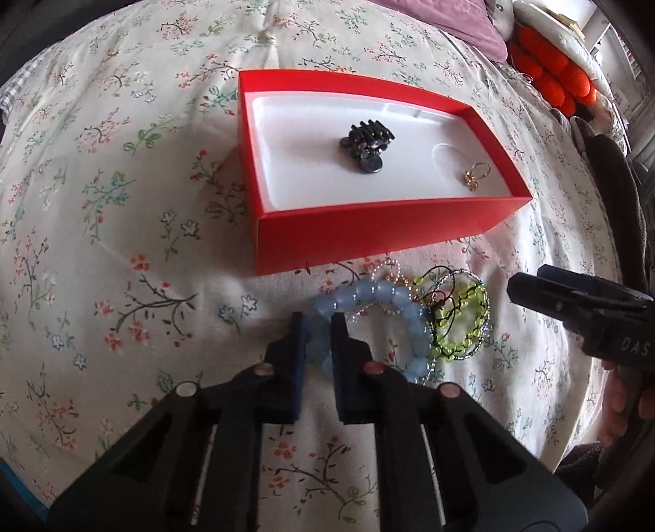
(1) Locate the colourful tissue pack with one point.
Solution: not in this picture
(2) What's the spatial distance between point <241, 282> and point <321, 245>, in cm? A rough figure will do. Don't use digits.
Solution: four centimetres
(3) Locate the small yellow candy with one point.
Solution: not in frame
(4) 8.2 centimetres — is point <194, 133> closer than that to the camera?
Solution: no
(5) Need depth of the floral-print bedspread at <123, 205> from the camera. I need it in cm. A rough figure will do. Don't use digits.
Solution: eleven centimetres
